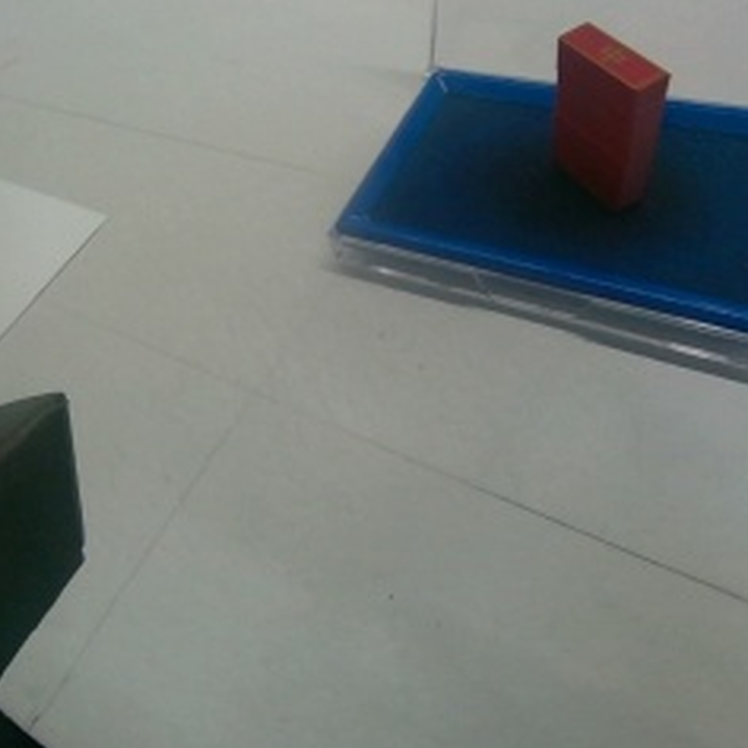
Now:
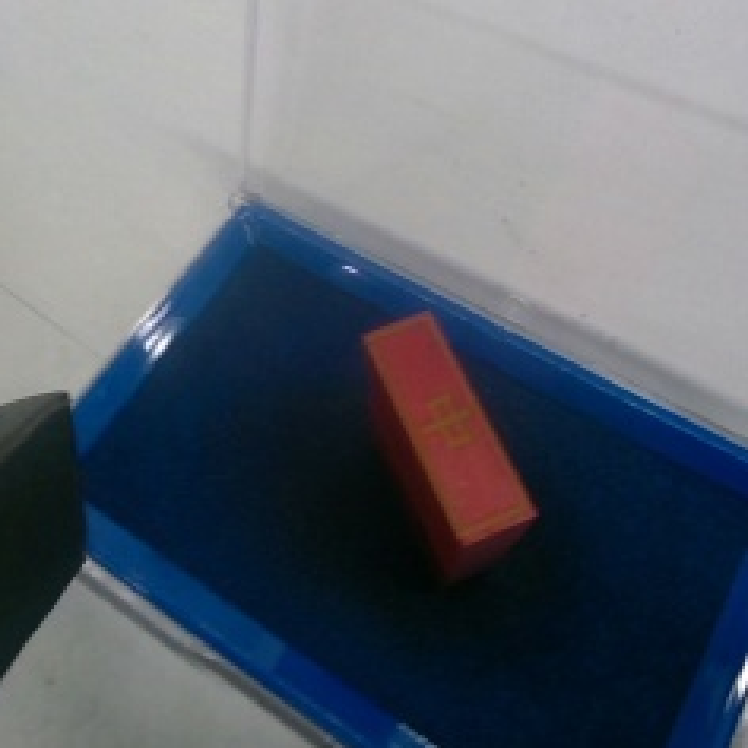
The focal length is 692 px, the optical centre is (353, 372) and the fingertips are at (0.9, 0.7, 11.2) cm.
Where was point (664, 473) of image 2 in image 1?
[731, 141]
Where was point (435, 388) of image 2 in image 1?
[603, 44]
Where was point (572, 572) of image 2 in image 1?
[691, 193]
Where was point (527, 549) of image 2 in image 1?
[661, 184]
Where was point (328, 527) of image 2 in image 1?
[535, 203]
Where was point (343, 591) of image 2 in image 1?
[556, 227]
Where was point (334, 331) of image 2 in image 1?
[509, 120]
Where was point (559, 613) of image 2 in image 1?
[690, 211]
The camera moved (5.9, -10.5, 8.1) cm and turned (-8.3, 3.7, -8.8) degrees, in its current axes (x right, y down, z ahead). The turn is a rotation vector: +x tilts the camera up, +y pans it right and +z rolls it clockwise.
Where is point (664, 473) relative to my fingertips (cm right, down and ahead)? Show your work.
Same point in image 1: (731, 141)
Lens distortion: small
Without the rotation = (731, 141) rotated by (8.3, -3.7, 8.8) degrees = (732, 94)
Shift in y = 94 − 473 = -379 px
Pixels from centre = 94 − 372 = -278 px
Depth = (focal length × move down − pixels from centre × move ahead) ÷ shift = (692 × (-10.5) − (-278) × 8.1) ÷ (-379) = (-7266 − (-2251.8)) ÷ (-379) = -5014.2 ÷ (-379) = 13.2 cm
Right of the camera = (x − centre x) × depth ÷ focal length = (664 − 353) × 13.2 ÷ 692 = 5.9 cm
Down from the camera = (y − centre y) × depth ÷ focal length = (473 − 372) × 13.2 ÷ 692 = 1.9 cm
Offset = (right, down, depth) − fingertips = (5.9, 1.9, 13.2) − (0.9, 0.7, 11.2) = (5.0, 1.2, 2.0) cm
Would the fingertips close on that exact spot? no
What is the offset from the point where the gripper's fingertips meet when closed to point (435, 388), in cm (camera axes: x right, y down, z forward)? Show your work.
Same point in image 1: (603, 44)
Lens distortion: small
Without the rotation = (603, 44) rotated by (8.3, -3.7, 8.8) degrees = (628, -35)
Shift in y = -35 − 388 = -423 px
Pixels from centre = -35 − 372 = -407 px
Depth = (focal length × move down − pixels from centre × move ahead) ÷ shift = (692 × (-10.5) − (-407) × 8.1) ÷ (-423) = (-7266 − (-3296.7)) ÷ (-423) = -3969.3 ÷ (-423) = 9.4 cm
Right of the camera = (x − centre x) × depth ÷ focal length = (435 − 353) × 9.4 ÷ 692 = 1.1 cm
Down from the camera = (y − centre y) × depth ÷ focal length = (388 − 372) × 9.4 ÷ 692 = 0.2 cm
Offset = (right, down, depth) − fingertips = (1.1, 0.2, 9.4) − (0.9, 0.7, 11.2) = (0.2, -0.5, -1.8) cm
Would the fingertips close on that exact spot? yes
